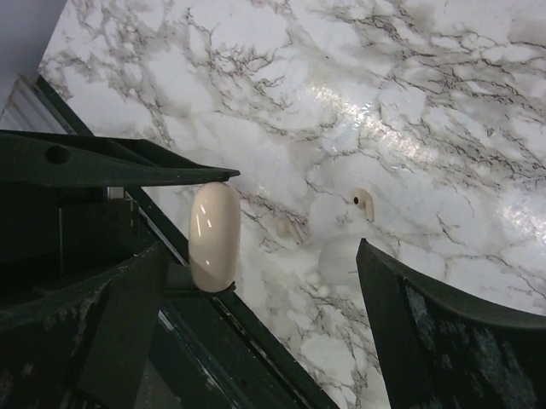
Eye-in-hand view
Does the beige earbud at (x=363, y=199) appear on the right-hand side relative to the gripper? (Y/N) Y.
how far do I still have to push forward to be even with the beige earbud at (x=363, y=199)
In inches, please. 4.8 in.
